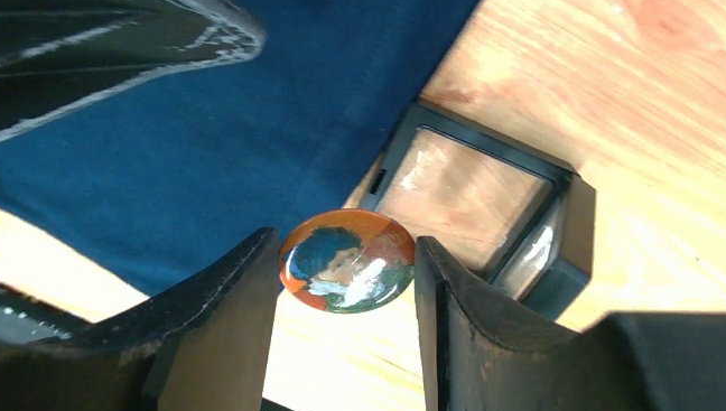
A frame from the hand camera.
(1) What is the distance between the surface at (348,362) and the surface at (57,203), measured point to point?
Solution: 16.1 cm
(2) What is the distance between the surface at (103,279) and the surface at (215,49), measured point to point?
Solution: 17.4 cm
(3) What is the distance between the surface at (205,29) and the surface at (115,65), measured point to point?
Solution: 2.4 cm
(4) How far is the surface at (115,65) from where the picture was taken?
Solution: 11.7 cm
